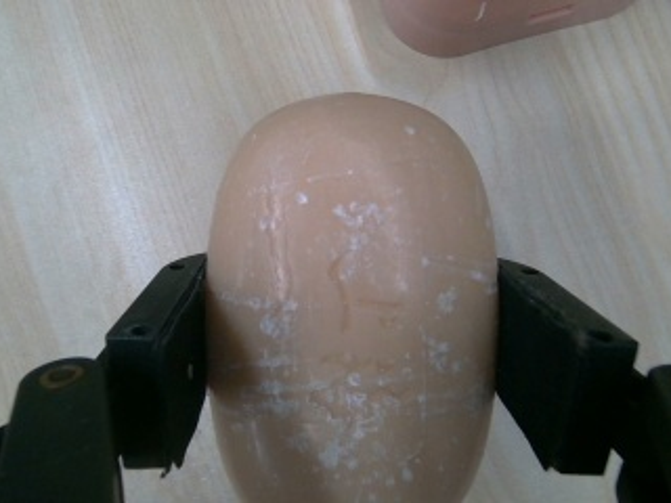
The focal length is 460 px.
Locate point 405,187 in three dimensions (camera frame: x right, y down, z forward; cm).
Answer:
(1.0, -0.9, 6.9)

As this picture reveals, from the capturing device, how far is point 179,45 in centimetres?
14.3

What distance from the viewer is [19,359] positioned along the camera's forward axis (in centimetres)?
13.6

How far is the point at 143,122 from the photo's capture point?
0.142 metres

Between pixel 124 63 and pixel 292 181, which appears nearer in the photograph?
pixel 292 181

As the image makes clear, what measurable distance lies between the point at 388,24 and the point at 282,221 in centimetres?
10.5

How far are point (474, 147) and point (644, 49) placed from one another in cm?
6.1

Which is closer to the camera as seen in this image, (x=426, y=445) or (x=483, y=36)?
(x=426, y=445)

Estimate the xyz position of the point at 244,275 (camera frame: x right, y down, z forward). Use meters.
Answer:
(-0.014, 0.004, 0.070)

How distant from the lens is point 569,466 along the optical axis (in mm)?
71

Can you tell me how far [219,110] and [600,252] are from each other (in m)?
0.127

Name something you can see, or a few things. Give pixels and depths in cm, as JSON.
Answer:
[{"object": "oval peach soap bar", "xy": [351, 304], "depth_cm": 6.6}, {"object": "dish", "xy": [495, 24], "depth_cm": 12.9}]

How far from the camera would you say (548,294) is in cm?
7.8

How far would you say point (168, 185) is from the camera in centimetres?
14.1

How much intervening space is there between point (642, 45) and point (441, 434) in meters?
0.146

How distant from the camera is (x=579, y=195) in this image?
0.147 metres

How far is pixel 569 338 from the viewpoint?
0.069 metres
